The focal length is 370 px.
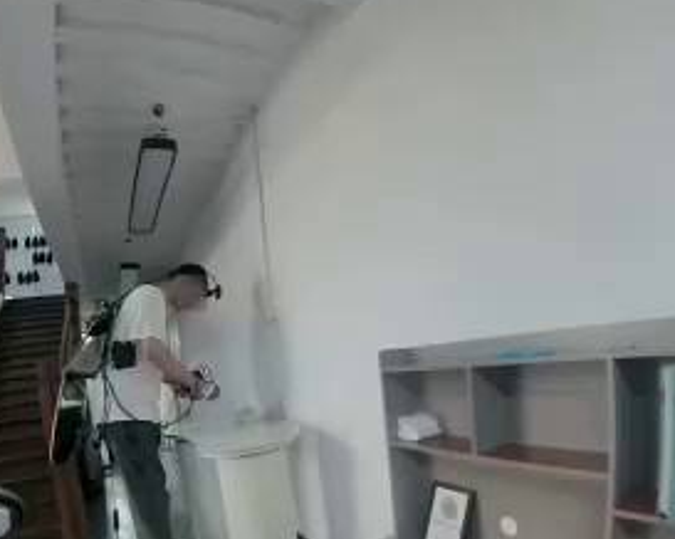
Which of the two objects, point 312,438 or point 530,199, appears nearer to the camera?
point 530,199

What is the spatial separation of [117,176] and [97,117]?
69.0cm

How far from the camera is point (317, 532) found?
4.972ft

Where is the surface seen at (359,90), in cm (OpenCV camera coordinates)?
(8.1, -68.0, 144.3)

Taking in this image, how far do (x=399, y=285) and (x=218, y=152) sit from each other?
2042mm

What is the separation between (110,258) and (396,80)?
154.53 inches

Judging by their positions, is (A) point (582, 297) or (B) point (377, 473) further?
(B) point (377, 473)

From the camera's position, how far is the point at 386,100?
1301 millimetres

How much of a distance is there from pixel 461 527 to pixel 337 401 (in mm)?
727

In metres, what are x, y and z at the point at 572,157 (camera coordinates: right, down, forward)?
(0.495, -0.269, 0.761)

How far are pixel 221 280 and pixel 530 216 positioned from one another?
241.3 centimetres

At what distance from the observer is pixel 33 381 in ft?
10.682

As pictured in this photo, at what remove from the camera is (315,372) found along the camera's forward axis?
1.600 metres

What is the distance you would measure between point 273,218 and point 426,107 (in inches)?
43.15

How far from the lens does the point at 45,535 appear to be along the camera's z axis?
5.601 feet

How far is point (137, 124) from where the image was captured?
2.227 meters

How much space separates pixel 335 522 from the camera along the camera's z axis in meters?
1.397

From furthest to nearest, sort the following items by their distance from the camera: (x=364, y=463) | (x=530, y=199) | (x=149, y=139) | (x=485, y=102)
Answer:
1. (x=149, y=139)
2. (x=364, y=463)
3. (x=485, y=102)
4. (x=530, y=199)

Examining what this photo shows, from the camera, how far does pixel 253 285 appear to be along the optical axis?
225.9 cm

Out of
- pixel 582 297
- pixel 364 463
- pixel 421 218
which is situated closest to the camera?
pixel 582 297

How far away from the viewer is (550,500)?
67.7cm

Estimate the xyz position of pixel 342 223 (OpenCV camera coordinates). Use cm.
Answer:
(1.9, -17.6, 148.0)

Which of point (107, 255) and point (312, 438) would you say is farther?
point (107, 255)
